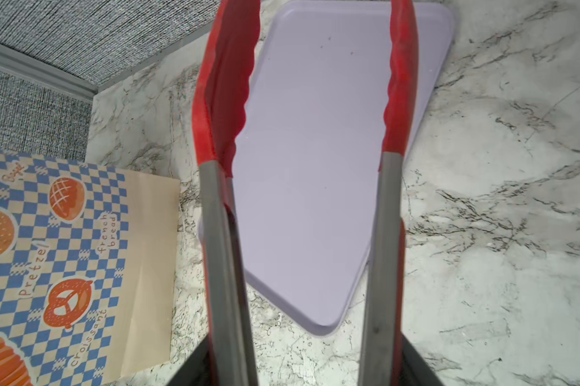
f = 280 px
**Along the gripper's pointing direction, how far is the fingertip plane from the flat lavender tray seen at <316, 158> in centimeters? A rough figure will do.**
approx. 28 cm

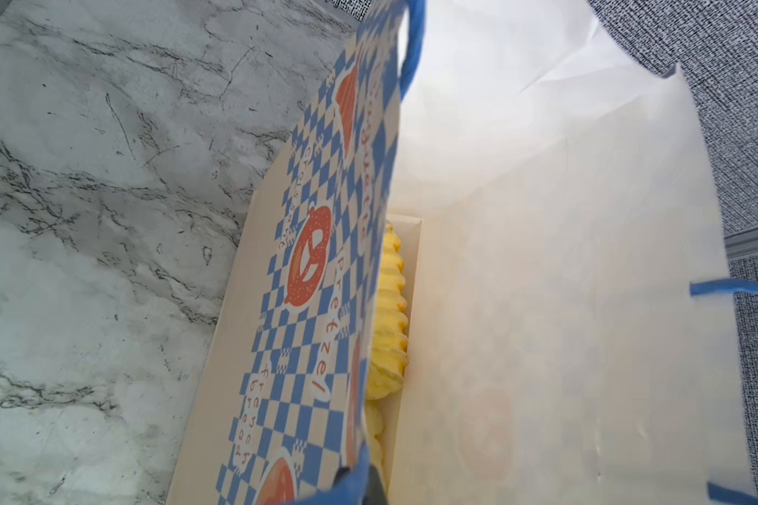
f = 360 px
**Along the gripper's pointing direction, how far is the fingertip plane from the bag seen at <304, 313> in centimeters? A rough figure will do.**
approx. 4 cm

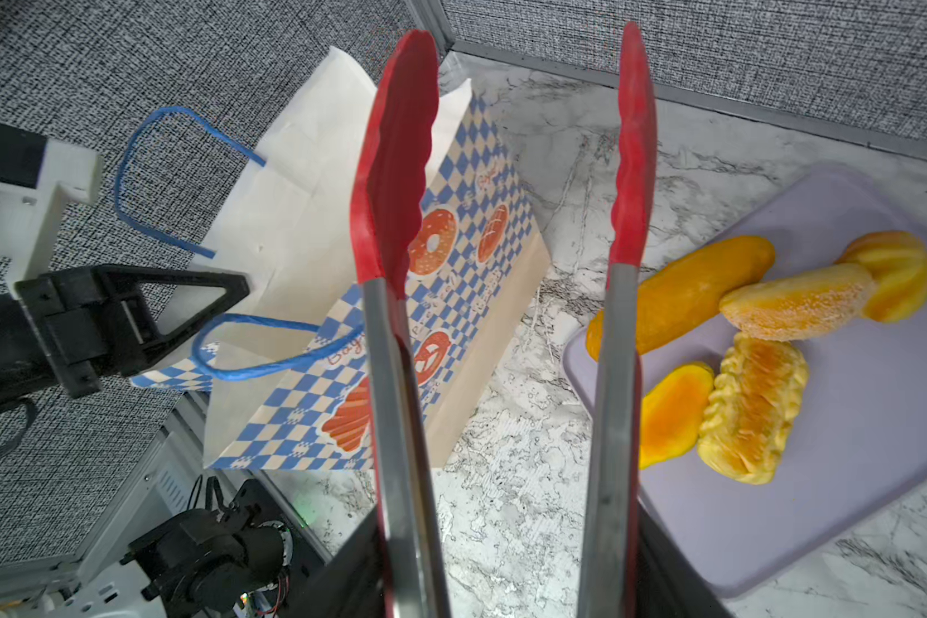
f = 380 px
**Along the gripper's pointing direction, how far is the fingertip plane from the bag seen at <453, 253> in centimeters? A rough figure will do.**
approx. 21 cm

